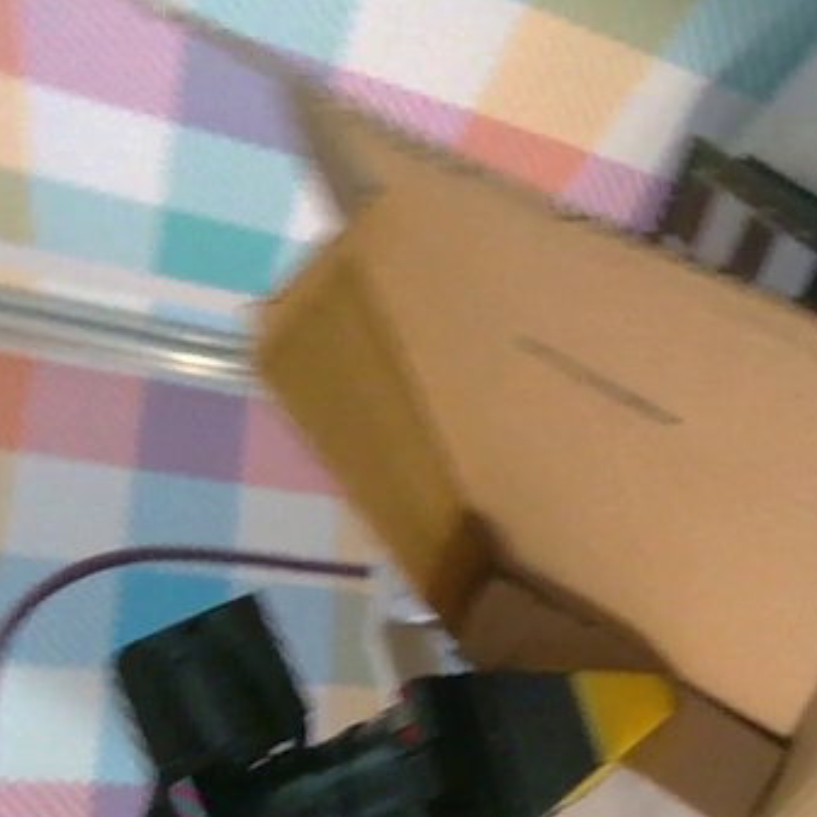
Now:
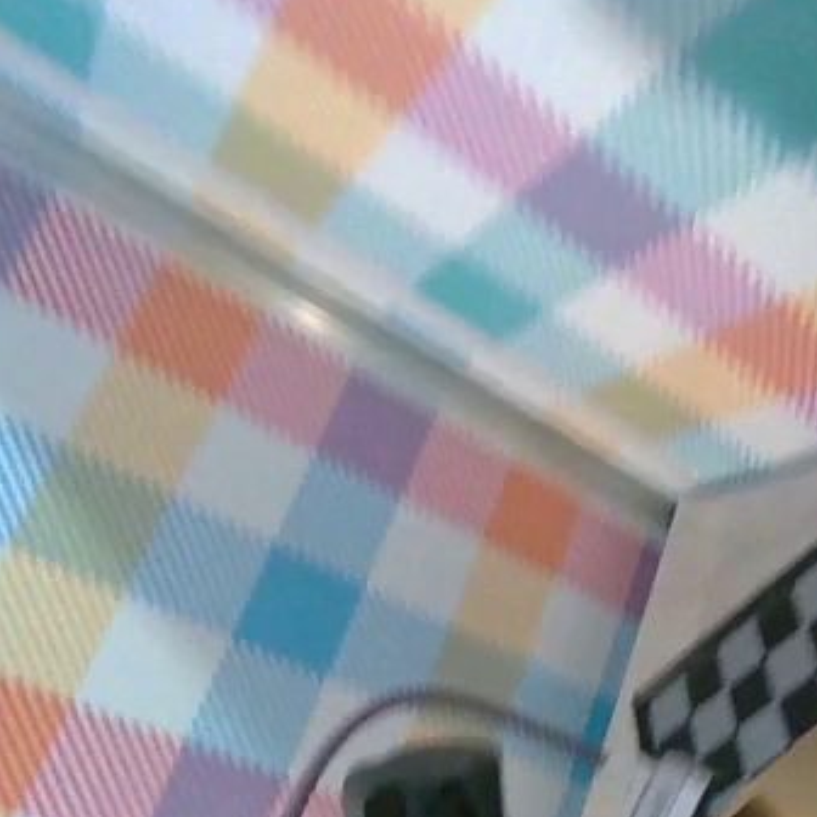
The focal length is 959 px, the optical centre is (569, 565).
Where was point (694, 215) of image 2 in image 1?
[333, 56]
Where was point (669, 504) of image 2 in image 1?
hidden
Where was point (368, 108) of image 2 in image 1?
out of view
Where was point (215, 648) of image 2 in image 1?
[93, 683]
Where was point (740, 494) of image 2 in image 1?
hidden
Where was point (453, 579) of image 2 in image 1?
[322, 545]
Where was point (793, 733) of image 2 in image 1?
hidden
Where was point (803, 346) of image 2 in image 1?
[519, 159]
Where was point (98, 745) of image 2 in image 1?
[2, 813]
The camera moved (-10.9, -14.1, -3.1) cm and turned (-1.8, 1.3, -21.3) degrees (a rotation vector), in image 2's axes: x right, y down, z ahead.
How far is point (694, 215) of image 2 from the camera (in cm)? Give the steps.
Match in image 1: (333, 56)
Lens distortion: small
Corrected for the turn = (333, 56) rotated by (1.8, -1.3, 21.3) degrees = (517, -41)
Disparity in y = -41 - 215 = -256 px
Pixels from centre = -41 - 565 = -606 px
Depth = (focal length · move down - pixels from centre · move ahead) / disparity = (959 · (-14.1) - (-606) · (-3.1)) / (-256) = (-13521.9 - 1878.6) / (-256) = -15400.5 / (-256) = 60.2 cm
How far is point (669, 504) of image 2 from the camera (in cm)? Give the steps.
Match in image 1: hidden, so can't triangulate
Estimated depth ≈ 98.8 cm
